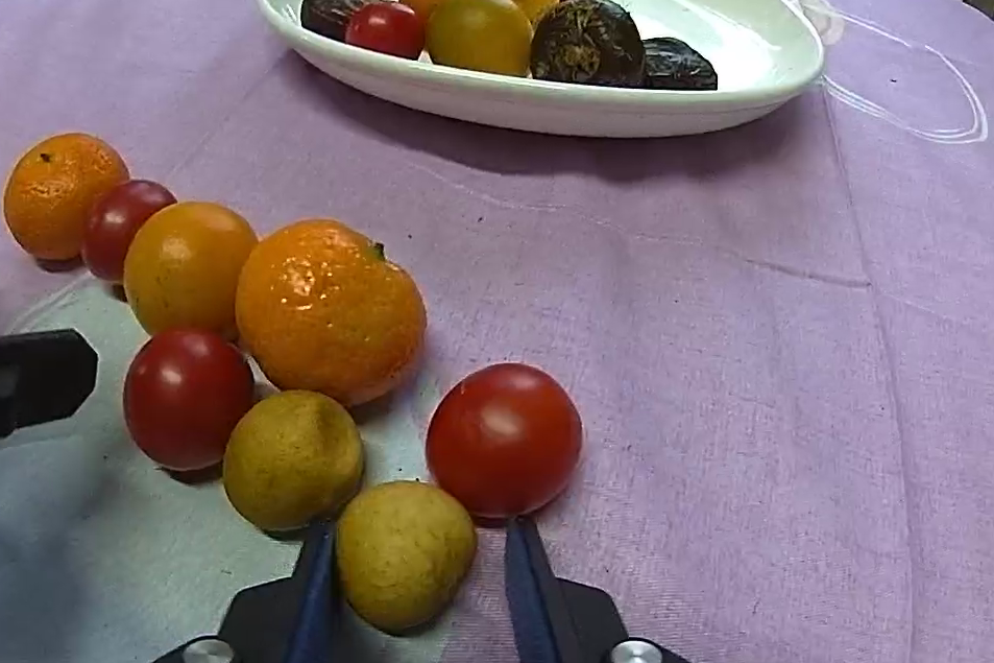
> Figure out whether the white oval plate or the red tomato near (x=504, y=436) is nearer the camera.
a. the white oval plate b. the red tomato
b
> Please work out how wide the yellow fruit near (x=406, y=540) is.
a. 105 millimetres b. 51 millimetres c. 24 millimetres
c
